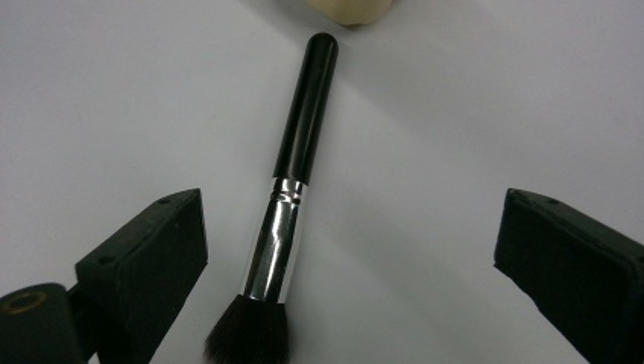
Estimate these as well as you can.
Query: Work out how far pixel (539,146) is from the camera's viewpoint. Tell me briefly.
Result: 6.6 in.
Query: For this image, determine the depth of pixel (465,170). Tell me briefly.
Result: Around 6.4 in.
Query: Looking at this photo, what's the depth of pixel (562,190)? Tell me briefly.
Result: Maybe 6.4 in.
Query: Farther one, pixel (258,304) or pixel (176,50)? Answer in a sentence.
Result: It would be pixel (176,50).
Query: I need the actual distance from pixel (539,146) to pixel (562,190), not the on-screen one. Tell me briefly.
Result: About 1.0 in.
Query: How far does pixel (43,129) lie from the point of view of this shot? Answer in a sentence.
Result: It's 6.3 in away.
